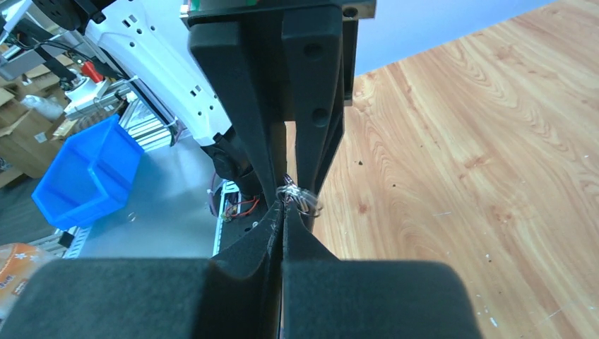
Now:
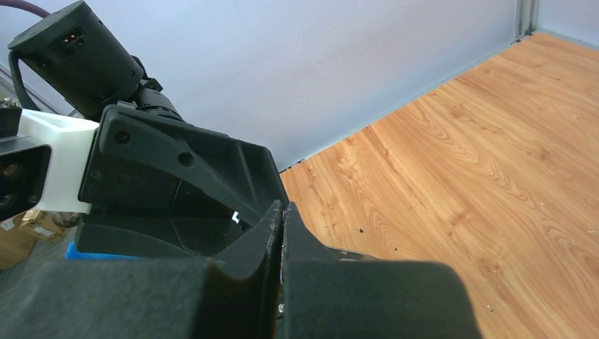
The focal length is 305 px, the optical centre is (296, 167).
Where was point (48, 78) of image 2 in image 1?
moved
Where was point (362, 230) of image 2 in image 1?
[361, 163]
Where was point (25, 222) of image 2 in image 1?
[55, 137]
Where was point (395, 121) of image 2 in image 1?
[428, 58]
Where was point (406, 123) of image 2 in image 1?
[439, 61]
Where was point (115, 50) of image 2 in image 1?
moved
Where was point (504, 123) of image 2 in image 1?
[560, 68]
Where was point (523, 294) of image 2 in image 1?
[534, 248]
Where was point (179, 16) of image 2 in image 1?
out of view
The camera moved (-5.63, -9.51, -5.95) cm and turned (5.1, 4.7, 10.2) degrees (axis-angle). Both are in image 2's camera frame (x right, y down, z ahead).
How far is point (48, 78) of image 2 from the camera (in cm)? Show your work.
Match in image 1: it moved, so can't triangulate
Depth ≈ 19.5 cm
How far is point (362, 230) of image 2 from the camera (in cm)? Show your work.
Match in image 1: (361, 163)
Lens distortion: small
With the camera's turn undone = (361, 163) rotated by (-5.1, -4.7, -10.2) degrees = (336, 181)
Parallax in y = 181 - 230 = -49 px
Pixels from centre = 181 - 167 = 14 px
Depth = (focal length * move down - pixels from centre * move ahead) / parallax = (305 * (-9.51) - 14 * (-5.95)) / (-49) = (-2900.55 - (-83.3)) / (-49) = -2817.25 / (-49) = 57.5 cm
